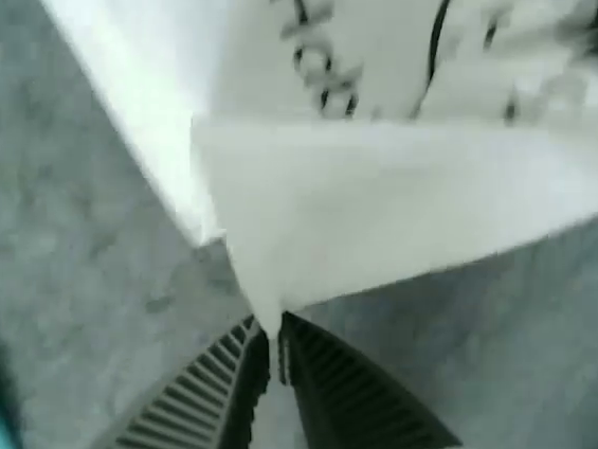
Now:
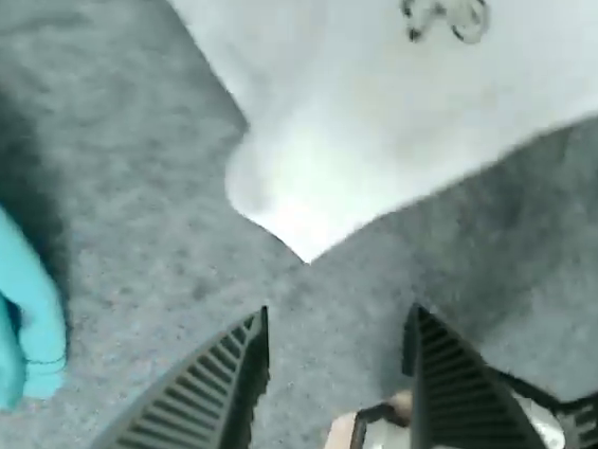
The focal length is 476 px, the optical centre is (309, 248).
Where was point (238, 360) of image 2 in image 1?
on the gripper
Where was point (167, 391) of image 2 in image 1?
on the gripper
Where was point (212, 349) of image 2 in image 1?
on the gripper
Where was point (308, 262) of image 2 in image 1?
hidden
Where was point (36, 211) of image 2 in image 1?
out of view
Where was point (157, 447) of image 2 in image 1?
on the gripper
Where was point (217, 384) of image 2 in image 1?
on the gripper
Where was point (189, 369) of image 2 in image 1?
on the gripper
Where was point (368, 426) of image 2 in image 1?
out of view
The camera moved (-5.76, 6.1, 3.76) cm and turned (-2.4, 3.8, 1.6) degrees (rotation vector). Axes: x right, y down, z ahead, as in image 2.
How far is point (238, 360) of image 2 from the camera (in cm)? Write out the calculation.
Match in image 1: it moves with the camera, so can't triangulate
Depth by eye ≈ 10.5 cm
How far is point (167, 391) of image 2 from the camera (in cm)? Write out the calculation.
Match in image 1: it moves with the camera, so can't triangulate
Depth by eye ≈ 9.5 cm
